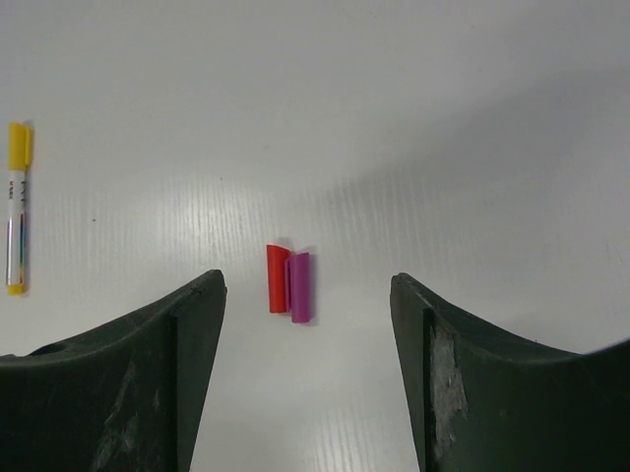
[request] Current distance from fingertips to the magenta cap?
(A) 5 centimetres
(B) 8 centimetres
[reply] (B)
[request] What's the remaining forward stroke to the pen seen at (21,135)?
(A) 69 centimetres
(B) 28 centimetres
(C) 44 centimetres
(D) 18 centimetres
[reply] (D)
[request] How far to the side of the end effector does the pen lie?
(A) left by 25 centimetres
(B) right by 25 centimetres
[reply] (A)
